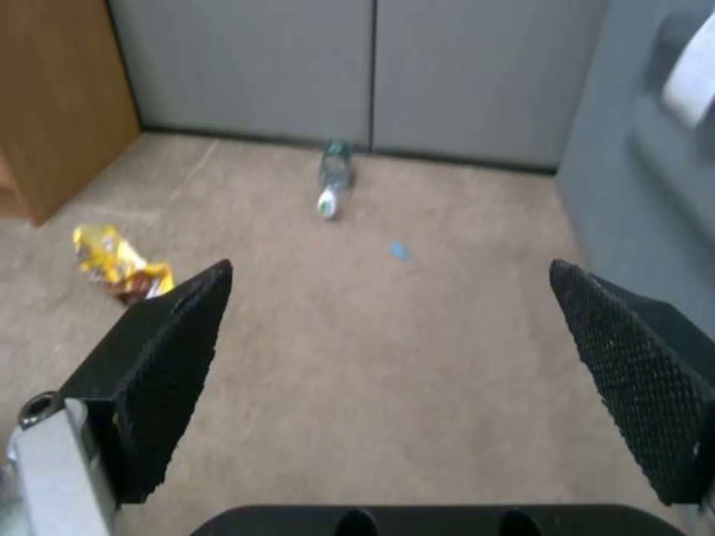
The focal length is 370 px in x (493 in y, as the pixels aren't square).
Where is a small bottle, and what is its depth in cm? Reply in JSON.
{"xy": [334, 179], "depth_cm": 73.8}
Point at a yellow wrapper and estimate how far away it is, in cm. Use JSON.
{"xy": [120, 263], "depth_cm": 57.1}
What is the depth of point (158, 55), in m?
0.814
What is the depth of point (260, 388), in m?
0.453
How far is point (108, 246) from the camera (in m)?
0.576
